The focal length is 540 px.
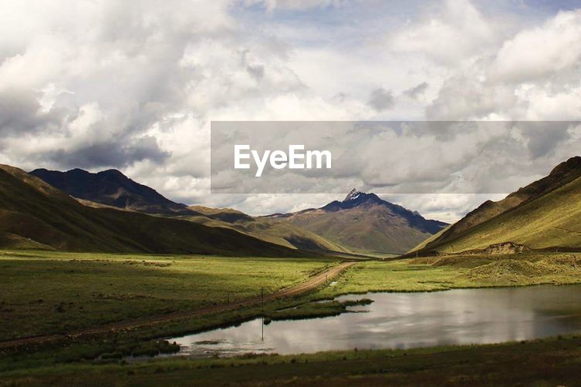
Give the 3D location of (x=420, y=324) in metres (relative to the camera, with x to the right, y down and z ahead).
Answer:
(14.83, 14.76, 59.96)

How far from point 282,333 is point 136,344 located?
15342 millimetres

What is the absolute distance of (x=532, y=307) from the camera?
227 ft

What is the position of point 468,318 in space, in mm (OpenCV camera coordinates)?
(21251, 14942, 62418)

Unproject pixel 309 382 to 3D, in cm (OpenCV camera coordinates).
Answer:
(108, 968, 2820)

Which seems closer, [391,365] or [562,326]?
[391,365]

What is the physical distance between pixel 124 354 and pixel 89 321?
14.5 m

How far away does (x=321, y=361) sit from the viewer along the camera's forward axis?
38113 mm

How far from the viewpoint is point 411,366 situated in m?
32.2

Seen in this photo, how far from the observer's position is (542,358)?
29966 mm

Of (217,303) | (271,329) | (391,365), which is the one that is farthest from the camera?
(217,303)

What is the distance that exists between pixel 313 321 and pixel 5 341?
3218cm

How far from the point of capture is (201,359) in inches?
1658

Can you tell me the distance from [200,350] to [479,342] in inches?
940

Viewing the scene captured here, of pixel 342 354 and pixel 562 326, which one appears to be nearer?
pixel 342 354

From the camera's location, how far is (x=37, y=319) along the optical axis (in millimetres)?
58628

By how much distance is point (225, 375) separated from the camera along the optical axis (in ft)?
110

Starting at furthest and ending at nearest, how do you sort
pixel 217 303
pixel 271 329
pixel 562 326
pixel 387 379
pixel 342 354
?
pixel 217 303, pixel 271 329, pixel 562 326, pixel 342 354, pixel 387 379

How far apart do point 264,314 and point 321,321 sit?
25.8 ft

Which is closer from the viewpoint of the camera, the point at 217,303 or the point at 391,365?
the point at 391,365

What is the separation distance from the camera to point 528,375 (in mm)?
24699

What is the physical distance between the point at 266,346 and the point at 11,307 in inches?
1266

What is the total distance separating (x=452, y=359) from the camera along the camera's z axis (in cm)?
3398
